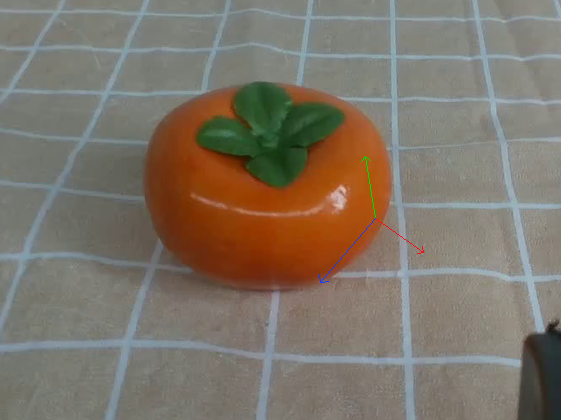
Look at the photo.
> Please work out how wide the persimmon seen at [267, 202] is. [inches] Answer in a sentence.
From the image, the width of the persimmon seen at [267, 202] is estimated at 3.4 inches.
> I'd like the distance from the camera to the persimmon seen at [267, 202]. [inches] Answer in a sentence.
The camera is separated from the persimmon seen at [267, 202] by 10.0 inches.
